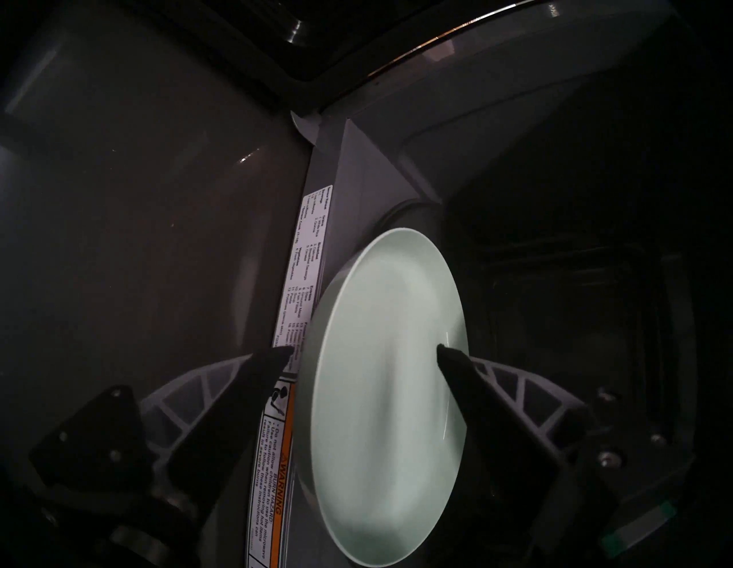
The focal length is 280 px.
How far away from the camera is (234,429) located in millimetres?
80

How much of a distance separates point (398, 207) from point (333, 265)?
7.7cm

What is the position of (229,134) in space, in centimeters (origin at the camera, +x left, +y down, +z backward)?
(8.4, -8.9, -16.4)

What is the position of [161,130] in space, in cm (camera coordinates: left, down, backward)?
(10.8, -7.9, -13.2)

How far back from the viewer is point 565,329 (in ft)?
1.133

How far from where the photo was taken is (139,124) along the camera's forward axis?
12.2 centimetres

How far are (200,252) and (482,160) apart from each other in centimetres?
22.0

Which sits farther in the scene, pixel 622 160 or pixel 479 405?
pixel 622 160

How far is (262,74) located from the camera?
164 millimetres

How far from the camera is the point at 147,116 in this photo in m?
0.125

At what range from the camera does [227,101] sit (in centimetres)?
16.4

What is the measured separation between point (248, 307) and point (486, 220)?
0.270 metres

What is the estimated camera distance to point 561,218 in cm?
29.0

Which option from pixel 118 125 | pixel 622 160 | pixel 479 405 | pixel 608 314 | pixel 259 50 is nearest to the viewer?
pixel 479 405

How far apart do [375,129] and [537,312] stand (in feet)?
1.090

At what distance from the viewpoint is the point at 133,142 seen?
0.394ft

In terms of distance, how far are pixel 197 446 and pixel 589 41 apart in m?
0.245

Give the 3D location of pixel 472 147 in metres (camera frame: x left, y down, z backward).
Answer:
(-0.087, -0.103, -0.211)

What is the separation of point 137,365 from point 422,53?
234mm

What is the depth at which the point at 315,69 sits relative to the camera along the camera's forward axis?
0.531 feet

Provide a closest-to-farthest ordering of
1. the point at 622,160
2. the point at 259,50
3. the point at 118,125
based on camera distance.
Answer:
the point at 118,125 < the point at 259,50 < the point at 622,160

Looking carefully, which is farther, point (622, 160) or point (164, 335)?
point (622, 160)

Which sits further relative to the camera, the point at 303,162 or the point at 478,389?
the point at 303,162
